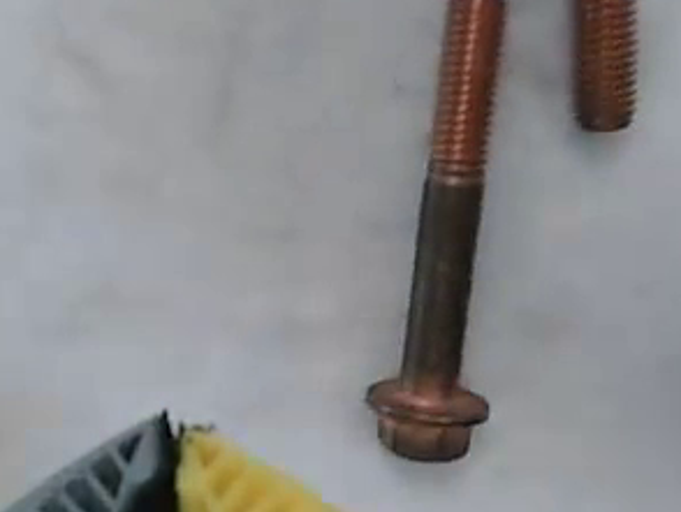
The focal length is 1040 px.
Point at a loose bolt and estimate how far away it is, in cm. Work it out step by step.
Pixel: (441, 223)
Edge pixels: (424, 460), (445, 11)
Size in pixels = sqrt((445 - 424)**2 + (460 - 11)**2) = 449 px
Real size ~ 7.4 cm
Distance from the camera = focal length * real size / size in pixels = 1040 * 7.4 / 449 = 17.1 cm
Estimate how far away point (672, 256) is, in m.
0.175
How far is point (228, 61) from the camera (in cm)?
17.7
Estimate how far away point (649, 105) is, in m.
0.171
